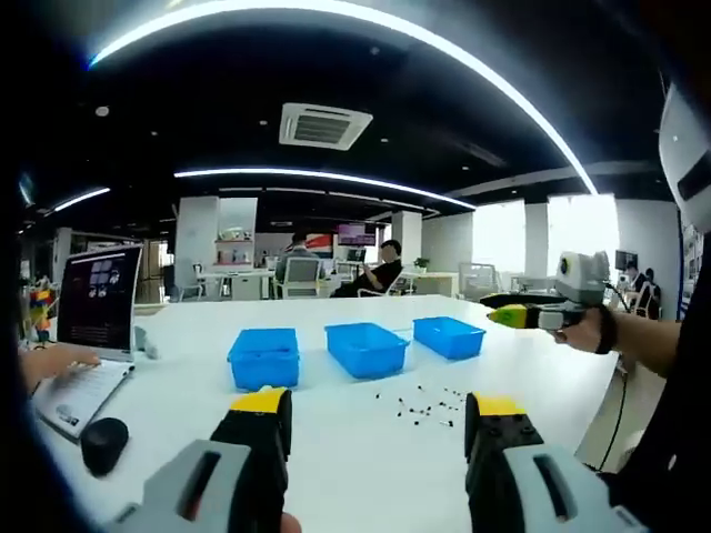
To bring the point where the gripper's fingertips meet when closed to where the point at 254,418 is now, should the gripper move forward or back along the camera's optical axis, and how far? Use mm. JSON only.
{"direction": "back", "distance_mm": 53}

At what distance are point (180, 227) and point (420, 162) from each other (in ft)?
15.060

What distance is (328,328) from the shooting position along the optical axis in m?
0.516

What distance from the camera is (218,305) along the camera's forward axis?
0.868m

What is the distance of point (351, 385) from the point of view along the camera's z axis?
364 millimetres

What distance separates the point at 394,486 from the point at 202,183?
5032mm

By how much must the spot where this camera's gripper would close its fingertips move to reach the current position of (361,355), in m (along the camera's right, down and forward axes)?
(-0.015, 0.063, 0.263)

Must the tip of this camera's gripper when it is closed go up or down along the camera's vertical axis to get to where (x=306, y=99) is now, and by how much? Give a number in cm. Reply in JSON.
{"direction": "up", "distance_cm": 193.2}

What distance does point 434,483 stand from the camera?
161 mm

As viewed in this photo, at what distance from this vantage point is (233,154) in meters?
2.534

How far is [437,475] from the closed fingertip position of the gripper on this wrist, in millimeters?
159

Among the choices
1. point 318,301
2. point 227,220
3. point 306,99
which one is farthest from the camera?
point 227,220

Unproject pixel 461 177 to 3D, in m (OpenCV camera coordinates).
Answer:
(1.621, -2.023, 3.671)

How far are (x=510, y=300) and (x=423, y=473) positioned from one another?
254 mm

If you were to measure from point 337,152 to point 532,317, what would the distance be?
11.404 feet

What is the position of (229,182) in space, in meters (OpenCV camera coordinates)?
(-2.747, -2.049, 3.558)

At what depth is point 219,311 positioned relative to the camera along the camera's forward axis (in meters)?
0.786

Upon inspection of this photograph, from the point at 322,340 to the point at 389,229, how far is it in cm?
501.7

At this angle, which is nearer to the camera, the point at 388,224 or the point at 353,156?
the point at 353,156

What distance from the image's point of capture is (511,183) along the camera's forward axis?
11.072ft

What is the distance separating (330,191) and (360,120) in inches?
103.56

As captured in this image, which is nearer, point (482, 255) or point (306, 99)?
point (306, 99)

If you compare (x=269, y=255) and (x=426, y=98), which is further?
(x=269, y=255)

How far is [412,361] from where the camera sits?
46.6 centimetres

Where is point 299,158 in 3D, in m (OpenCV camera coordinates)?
(-1.099, -1.980, 3.026)

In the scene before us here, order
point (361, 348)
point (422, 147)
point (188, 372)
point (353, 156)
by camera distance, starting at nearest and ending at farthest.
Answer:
point (188, 372), point (361, 348), point (422, 147), point (353, 156)

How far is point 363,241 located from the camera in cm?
348.7
